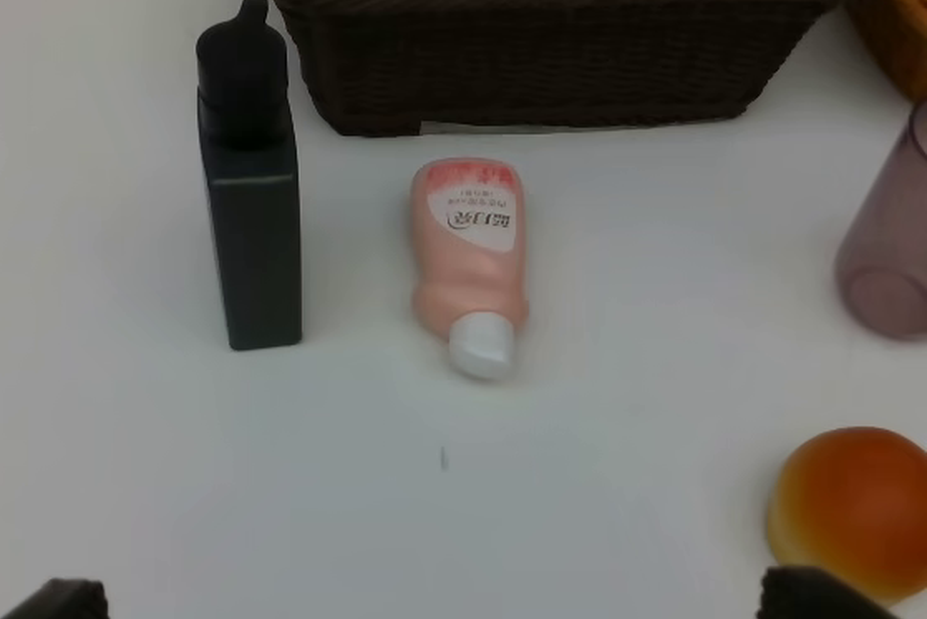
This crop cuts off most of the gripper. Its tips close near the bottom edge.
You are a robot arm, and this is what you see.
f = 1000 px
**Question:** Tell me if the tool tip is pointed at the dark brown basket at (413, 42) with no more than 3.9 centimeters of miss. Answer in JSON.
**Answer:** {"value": true}

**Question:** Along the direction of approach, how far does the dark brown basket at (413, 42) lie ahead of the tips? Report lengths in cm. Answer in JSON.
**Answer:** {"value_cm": 39.3}

